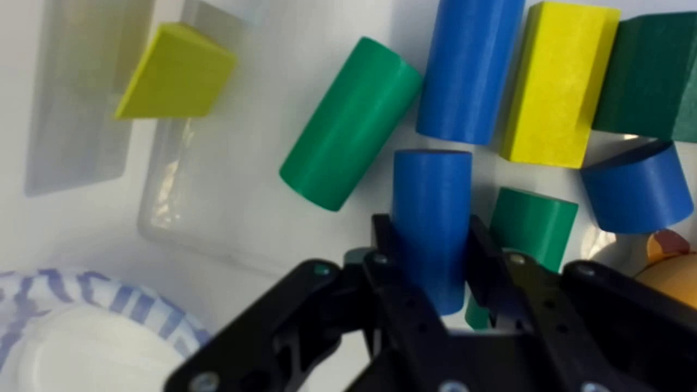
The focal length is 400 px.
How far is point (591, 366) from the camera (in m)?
0.074
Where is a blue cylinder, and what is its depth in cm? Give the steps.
Location: (432, 172)
Edge pixels: (395, 230), (466, 234)
Size in pixels = sqrt((466 - 395)**2 + (234 - 230)**2) = 71 px
Actual size ~ 2.6 cm
Depth = focal length * actual size / size in pixels = 400 * 2.6 / 71 = 14.6 cm
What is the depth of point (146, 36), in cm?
16.3
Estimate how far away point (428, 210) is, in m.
0.144
